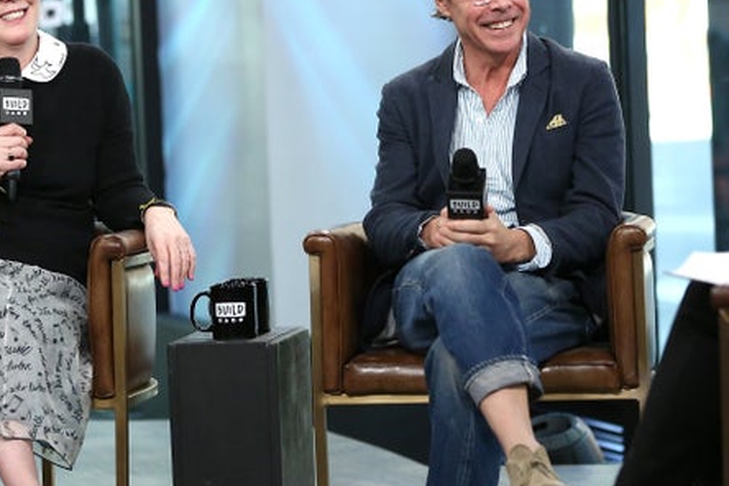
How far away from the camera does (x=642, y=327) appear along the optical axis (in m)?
6.76

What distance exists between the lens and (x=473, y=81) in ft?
24.2

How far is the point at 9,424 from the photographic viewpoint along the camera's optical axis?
6.77 m

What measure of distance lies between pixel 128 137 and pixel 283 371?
2.66 feet

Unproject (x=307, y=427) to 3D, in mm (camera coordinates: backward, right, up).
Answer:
(-7450, -115, -375)

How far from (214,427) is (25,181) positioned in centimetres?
72

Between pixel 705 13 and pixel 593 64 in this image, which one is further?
pixel 705 13

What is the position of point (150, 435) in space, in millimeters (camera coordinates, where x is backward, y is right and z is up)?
(-12196, -713, -642)

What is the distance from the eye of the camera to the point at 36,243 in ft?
23.7

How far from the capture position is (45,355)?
6918 mm

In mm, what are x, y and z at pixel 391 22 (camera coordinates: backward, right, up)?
(-12740, 94, 767)

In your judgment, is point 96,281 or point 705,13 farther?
point 705,13

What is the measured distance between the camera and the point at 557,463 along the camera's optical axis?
38.0 ft

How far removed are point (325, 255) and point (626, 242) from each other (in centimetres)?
59

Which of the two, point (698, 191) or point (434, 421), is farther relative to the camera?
point (698, 191)

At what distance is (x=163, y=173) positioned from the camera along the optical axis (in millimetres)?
13936

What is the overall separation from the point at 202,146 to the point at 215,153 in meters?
0.15

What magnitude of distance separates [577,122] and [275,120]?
17.5 feet

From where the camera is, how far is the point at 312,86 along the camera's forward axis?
41.1 ft

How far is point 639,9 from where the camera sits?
42.5 ft

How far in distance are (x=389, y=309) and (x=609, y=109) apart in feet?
1.94
